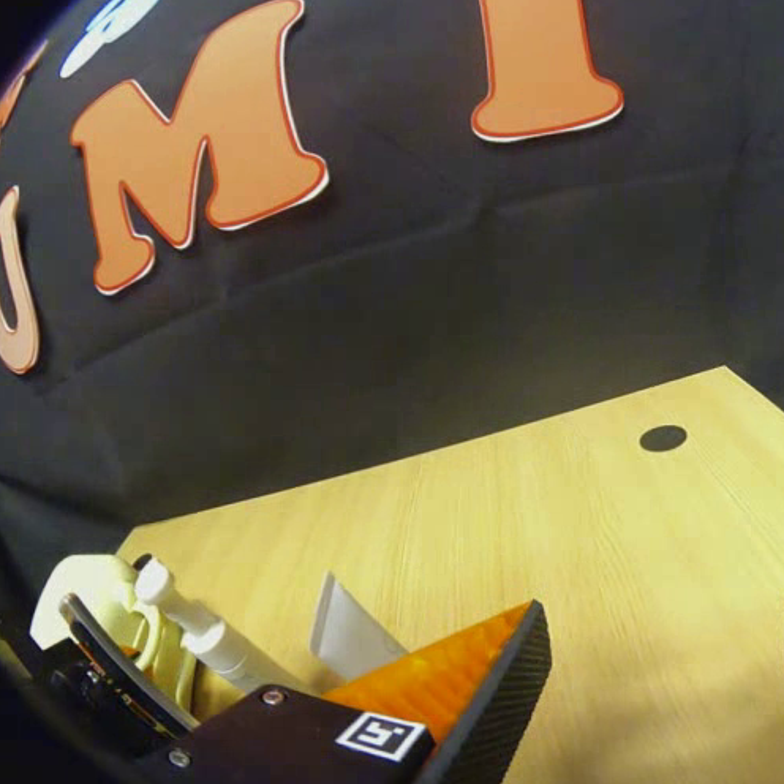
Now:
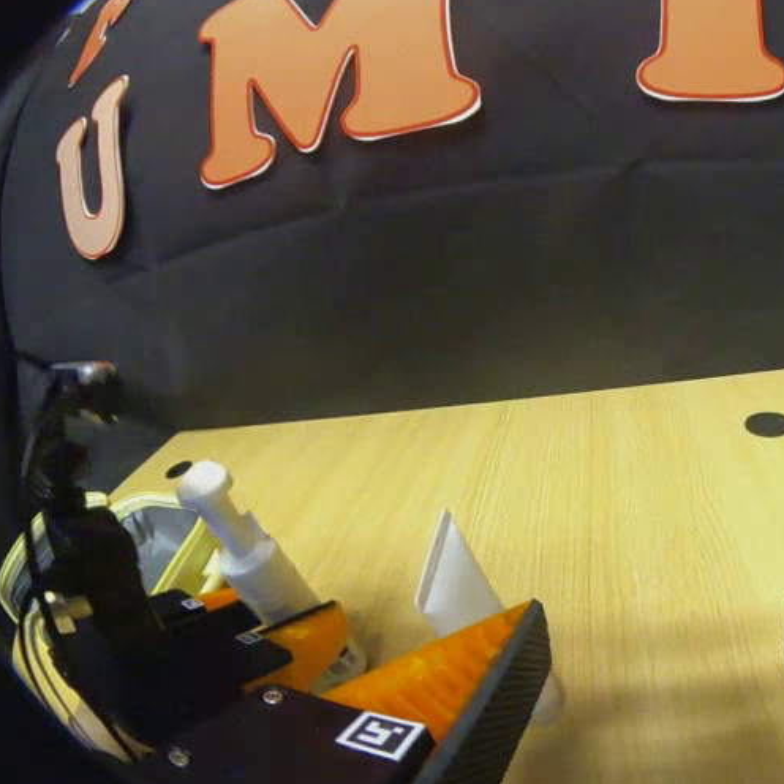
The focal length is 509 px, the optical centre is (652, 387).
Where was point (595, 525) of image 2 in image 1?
[507, 564]
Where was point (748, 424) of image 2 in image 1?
[643, 441]
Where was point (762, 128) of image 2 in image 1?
[606, 151]
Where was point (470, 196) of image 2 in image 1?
[338, 266]
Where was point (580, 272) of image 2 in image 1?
[455, 321]
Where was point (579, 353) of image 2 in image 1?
[472, 397]
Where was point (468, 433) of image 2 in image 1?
[385, 491]
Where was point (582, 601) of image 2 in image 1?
hidden
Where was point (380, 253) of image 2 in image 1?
[269, 333]
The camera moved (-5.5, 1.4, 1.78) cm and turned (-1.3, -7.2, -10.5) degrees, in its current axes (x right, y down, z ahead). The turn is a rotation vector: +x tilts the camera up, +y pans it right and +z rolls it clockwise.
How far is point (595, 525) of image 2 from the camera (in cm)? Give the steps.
In image 1: (507, 564)
Lens distortion: too large to triangulate
Depth ≈ 40.6 cm
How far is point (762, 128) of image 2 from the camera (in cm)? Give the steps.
In image 1: (606, 151)
Lens distortion: too large to triangulate
Depth ≈ 47.5 cm
